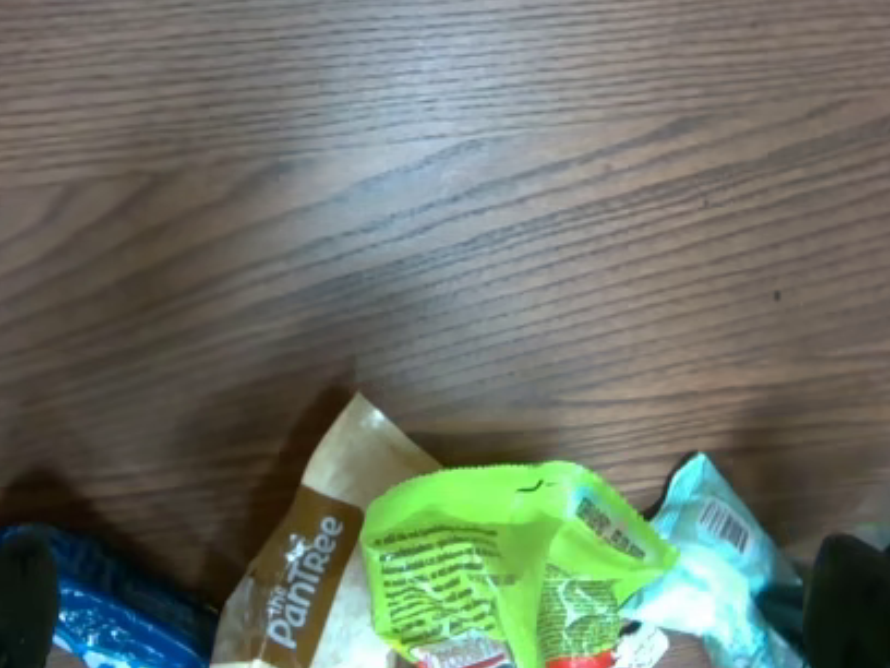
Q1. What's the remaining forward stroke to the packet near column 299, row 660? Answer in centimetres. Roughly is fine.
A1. 12 cm.

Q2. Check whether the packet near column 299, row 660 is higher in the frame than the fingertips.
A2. No.

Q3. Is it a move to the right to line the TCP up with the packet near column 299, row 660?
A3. No.

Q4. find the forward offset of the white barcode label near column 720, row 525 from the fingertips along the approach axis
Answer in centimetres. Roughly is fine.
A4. 18 cm.

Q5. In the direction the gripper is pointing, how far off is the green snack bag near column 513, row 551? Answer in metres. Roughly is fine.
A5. 0.12 m.

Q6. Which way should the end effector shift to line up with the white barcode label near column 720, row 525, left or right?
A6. Right.

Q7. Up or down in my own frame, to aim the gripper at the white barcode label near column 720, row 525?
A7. Down.

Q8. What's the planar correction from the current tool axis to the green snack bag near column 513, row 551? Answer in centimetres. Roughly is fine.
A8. Right 3 cm, down 11 cm.

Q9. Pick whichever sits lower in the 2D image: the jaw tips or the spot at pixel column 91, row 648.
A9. The spot at pixel column 91, row 648.

